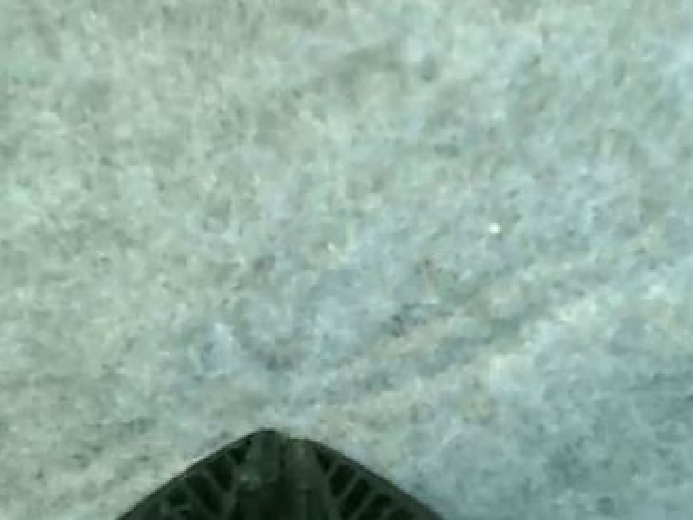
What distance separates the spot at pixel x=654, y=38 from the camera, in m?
roughly 0.114 metres

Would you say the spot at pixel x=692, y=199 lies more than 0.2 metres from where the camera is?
no

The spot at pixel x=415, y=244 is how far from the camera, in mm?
roughly 117 millimetres

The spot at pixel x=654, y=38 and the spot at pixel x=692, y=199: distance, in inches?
roughly 0.9 inches

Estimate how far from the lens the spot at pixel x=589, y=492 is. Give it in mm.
roughly 113 millimetres

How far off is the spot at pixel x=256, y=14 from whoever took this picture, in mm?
roughly 121 millimetres

